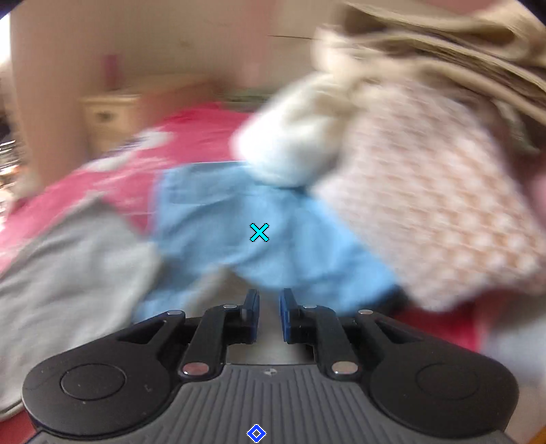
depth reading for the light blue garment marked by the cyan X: 11.1 in
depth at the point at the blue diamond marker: 1.5 in
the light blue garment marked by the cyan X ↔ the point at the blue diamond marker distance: 9.7 in
